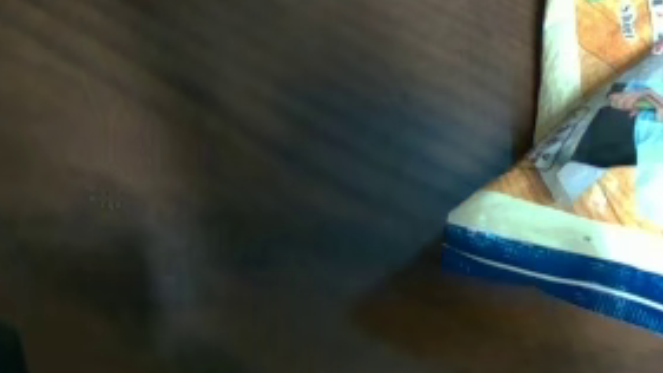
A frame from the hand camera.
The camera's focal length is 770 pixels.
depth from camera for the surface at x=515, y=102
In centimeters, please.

I'd say 21.5 centimeters.

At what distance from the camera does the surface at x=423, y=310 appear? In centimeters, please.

The surface at x=423, y=310 sits about 19.2 centimeters away.

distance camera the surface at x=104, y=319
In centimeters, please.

17.4 centimeters, roughly.

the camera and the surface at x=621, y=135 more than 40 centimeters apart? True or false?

False.

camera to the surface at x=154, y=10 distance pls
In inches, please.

Somewhere near 7.7 inches.

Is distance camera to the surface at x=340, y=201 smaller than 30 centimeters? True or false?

True.

